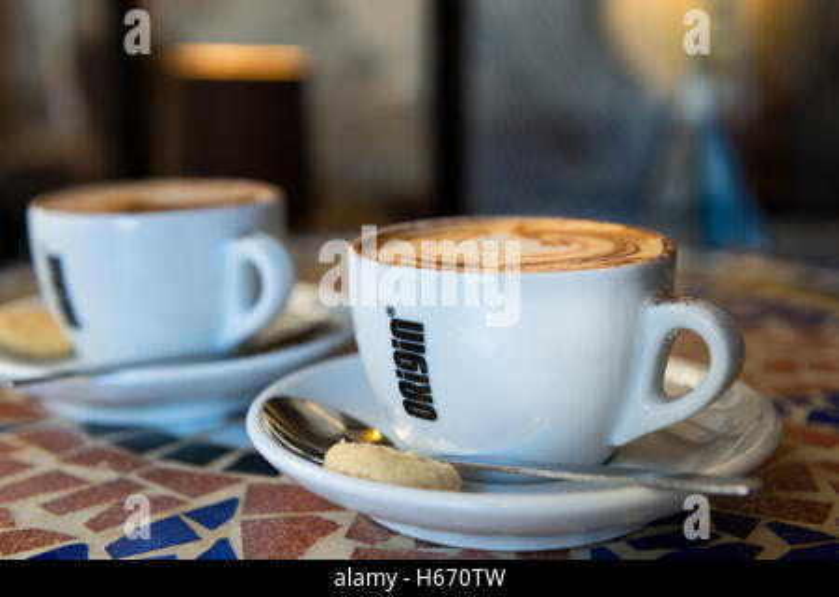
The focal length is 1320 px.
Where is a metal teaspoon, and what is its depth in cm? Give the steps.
Position in the image: (340, 426)
Endpoints: (261, 422), (754, 489)
Size in the image = √((754 − 261)² + (489 − 422)²) = 498 px
Real size ≈ 16.0 cm
Distance = focal length × real size / size in the image = 1320 × 16.0 / 498 = 42.4 cm
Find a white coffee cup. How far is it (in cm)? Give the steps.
Position in the image: (532, 357)
Endpoints: (360, 353), (741, 360)
Size in the image = √((741 − 360)² + (360 − 353)²) = 381 px
Real size ≈ 11.7 cm
Distance = focal length × real size / size in the image = 1320 × 11.7 / 381 = 40.5 cm
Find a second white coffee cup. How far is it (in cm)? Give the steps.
Position in the image: (161, 265)
Endpoints: (36, 269), (289, 262)
Size in the image = √((289 − 36)² + (269 − 262)²) = 253 px
Real size ≈ 9.9 cm
Distance = focal length × real size / size in the image = 1320 × 9.9 / 253 = 51.7 cm
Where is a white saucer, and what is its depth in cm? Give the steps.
Position in the image: (526, 504)
Endpoints: (276, 467), (776, 444)
Size in the image = √((776 − 276)² + (467 − 444)²) = 501 px
Real size ≈ 14.2 cm
Distance = focal length × real size / size in the image = 1320 × 14.2 / 501 = 37.4 cm
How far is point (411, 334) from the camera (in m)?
0.406
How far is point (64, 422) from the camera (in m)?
0.501
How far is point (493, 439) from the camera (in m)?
0.411
